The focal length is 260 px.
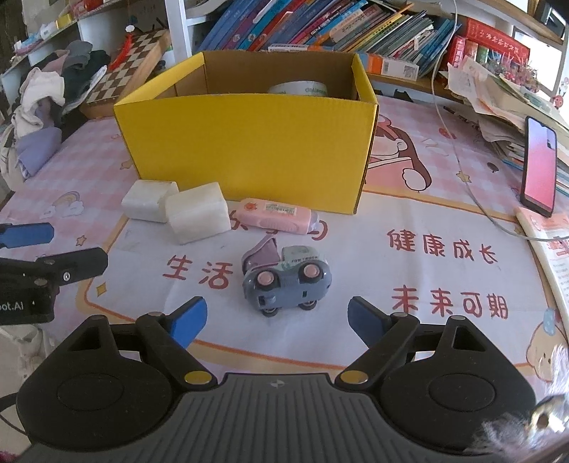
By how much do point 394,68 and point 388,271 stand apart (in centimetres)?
48.1

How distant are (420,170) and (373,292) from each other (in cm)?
20.0

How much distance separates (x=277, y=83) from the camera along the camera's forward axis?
34.4cm

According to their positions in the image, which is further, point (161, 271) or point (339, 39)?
point (339, 39)

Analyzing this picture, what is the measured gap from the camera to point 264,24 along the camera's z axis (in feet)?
1.546

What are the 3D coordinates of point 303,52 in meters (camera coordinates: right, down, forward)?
(0.040, -0.255, 0.303)

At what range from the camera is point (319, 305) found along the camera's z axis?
0.196 m

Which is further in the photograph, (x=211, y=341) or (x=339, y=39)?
(x=339, y=39)

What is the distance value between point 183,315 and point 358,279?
0.489ft

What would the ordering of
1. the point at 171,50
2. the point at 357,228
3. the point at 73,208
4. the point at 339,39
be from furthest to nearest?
the point at 171,50 → the point at 339,39 → the point at 73,208 → the point at 357,228

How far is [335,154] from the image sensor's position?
0.663ft

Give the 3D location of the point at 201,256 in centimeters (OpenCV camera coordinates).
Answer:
(-6.4, 1.7, 22.7)

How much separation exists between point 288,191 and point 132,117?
0.164 m

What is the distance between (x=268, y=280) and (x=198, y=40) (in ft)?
2.176

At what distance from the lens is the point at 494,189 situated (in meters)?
0.281

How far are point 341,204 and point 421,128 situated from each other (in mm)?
283

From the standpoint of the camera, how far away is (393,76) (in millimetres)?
457

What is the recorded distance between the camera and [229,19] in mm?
474

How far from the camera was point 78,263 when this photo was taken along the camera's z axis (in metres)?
0.120

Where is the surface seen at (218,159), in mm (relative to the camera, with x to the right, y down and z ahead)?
(-51, -69, 228)

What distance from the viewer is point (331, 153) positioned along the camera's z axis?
202mm

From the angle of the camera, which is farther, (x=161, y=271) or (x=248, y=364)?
(x=161, y=271)

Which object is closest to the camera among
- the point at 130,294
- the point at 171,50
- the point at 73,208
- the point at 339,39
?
the point at 130,294
